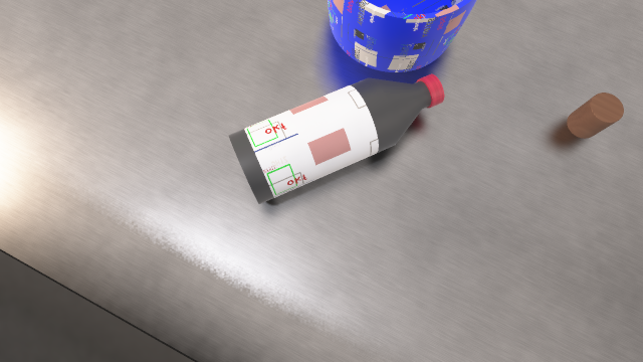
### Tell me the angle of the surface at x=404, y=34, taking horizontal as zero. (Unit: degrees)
roughly 89 degrees

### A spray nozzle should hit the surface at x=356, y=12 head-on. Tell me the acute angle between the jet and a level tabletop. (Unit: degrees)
roughly 0 degrees

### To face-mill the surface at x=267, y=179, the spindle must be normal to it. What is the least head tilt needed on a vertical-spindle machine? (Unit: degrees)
roughly 47 degrees

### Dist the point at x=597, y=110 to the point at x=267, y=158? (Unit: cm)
roughly 31 centimetres

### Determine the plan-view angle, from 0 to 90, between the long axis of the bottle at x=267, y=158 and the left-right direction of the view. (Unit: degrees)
roughly 25 degrees

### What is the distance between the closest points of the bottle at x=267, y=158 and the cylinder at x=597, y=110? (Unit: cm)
roughly 14 centimetres

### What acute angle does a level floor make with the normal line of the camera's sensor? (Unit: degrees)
roughly 73 degrees

